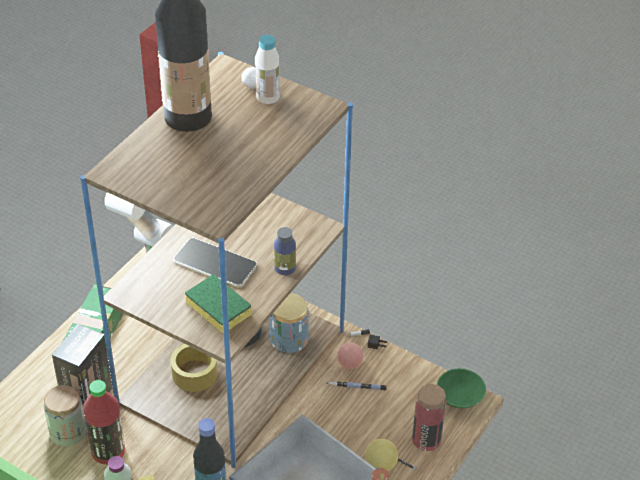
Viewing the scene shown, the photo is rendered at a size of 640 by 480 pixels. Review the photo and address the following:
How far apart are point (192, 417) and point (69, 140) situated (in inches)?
84.78

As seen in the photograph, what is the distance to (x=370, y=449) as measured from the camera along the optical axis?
2.64 metres

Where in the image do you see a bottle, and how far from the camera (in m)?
[285,252], 2.558 m

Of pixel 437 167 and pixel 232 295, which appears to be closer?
pixel 232 295

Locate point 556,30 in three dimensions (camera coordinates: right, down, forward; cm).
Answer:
(92.4, -81.9, 518.5)

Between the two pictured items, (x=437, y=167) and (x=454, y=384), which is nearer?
(x=454, y=384)

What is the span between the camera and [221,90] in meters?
2.51

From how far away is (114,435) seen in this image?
262.2 cm

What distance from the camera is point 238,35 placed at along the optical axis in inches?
202.13

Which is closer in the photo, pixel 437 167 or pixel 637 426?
pixel 637 426

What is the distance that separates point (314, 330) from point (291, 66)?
7.380ft

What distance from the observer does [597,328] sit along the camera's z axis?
408.2cm

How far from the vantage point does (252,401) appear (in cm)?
277.7

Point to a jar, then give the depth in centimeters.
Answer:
[64,415], 263.3 centimeters

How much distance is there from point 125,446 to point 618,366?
5.940ft

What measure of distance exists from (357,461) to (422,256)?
1.74 m

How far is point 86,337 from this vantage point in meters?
2.68

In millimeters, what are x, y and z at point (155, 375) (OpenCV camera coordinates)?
(-350, 288, 2824)

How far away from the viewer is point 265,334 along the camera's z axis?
291.0cm
